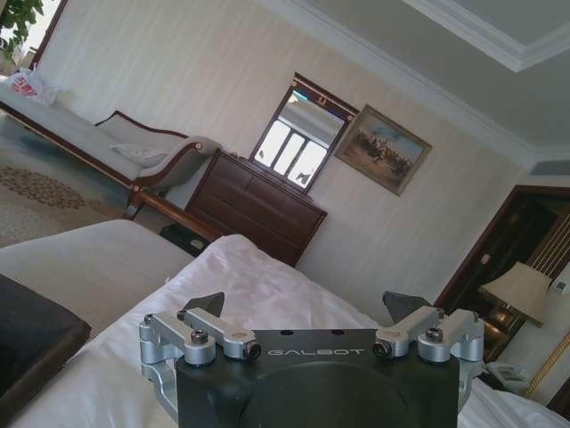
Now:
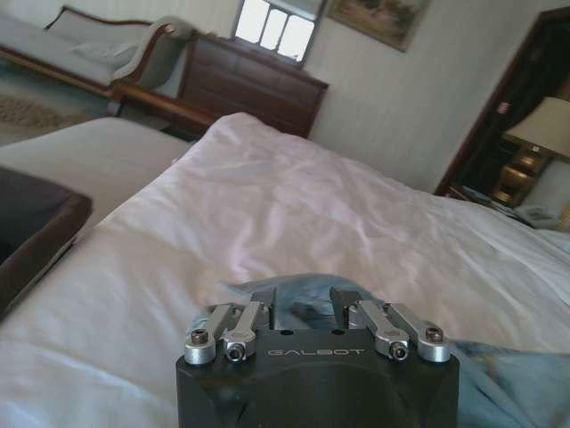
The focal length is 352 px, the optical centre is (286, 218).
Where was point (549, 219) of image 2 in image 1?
[520, 382]
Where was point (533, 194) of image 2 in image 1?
[506, 352]
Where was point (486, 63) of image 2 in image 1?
[471, 218]
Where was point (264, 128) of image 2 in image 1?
[256, 254]
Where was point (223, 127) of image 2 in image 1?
[218, 250]
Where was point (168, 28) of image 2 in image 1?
[197, 146]
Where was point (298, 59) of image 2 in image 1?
[304, 185]
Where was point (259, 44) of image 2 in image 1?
[273, 167]
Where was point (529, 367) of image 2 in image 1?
out of view
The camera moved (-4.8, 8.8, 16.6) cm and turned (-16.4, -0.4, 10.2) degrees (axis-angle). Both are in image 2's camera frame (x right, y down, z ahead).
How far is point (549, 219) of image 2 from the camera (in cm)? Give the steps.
Match in image 1: (520, 382)
Lens distortion: small
Without the rotation = (520, 382) rotated by (16.4, 0.4, -10.2) degrees = (522, 232)
Disparity in x = 522 − 549 = -27 px
Pixels from centre = 522 − 286 = 236 px
Depth = (focal length × move right − pixels from centre × move ahead) / disparity = (352 × (-4.8) − 236 × 16.6) / (-27) = (-1689.6 − 3917.6) / (-27) = -5607.2 / (-27) = 207.7 cm
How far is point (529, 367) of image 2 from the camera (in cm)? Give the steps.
Match in image 1: out of view, so can't triangulate
Depth by eye ≈ 41.7 cm
